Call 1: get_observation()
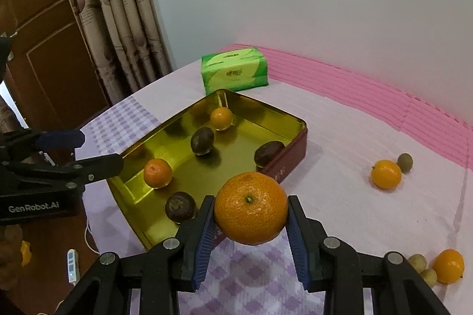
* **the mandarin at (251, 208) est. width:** 4 centimetres
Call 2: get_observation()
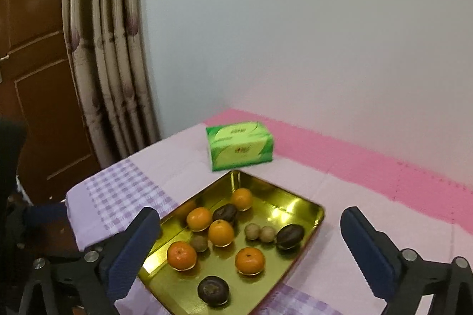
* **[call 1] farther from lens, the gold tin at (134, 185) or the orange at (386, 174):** the gold tin
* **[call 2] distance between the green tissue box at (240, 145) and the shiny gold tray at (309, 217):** 20 centimetres
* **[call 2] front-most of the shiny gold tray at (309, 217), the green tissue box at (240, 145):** the shiny gold tray
